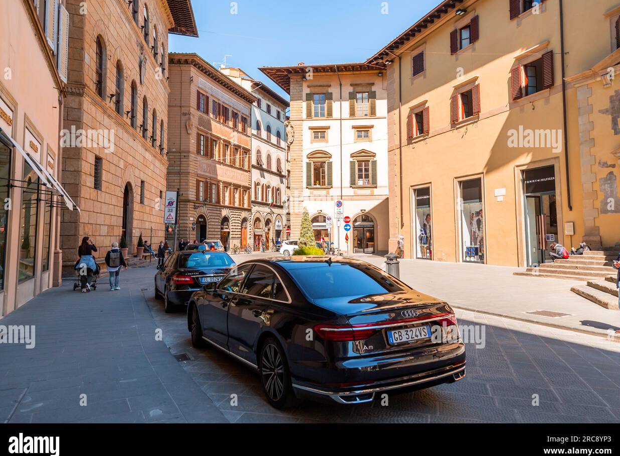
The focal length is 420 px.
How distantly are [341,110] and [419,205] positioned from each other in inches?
584

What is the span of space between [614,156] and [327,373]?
639 inches

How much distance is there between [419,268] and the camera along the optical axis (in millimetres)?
20188

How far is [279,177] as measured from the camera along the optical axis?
189ft

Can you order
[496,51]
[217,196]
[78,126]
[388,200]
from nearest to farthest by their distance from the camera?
[78,126], [496,51], [388,200], [217,196]

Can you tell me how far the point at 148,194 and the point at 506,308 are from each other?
23.2m

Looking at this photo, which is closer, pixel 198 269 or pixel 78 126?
pixel 198 269

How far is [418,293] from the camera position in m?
4.64

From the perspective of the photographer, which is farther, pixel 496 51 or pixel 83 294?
pixel 496 51

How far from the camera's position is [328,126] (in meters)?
37.4

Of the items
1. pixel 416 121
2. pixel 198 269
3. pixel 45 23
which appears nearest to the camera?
pixel 198 269

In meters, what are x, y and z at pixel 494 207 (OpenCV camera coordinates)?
(9.00, -1.00, 20.67)

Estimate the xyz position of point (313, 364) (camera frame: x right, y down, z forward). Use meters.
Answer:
(0.03, 1.18, 3.64)

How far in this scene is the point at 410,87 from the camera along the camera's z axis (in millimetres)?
26844

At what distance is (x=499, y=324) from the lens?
8188 mm

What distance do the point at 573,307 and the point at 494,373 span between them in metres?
5.82

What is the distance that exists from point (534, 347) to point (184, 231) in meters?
35.9

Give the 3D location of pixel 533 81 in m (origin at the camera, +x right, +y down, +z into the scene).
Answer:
(10.14, -6.65, 19.20)

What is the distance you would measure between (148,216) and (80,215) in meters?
10.6

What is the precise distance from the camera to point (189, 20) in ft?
113

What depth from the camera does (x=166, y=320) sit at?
8969 millimetres

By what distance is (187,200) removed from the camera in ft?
128

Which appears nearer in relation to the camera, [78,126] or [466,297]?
[466,297]
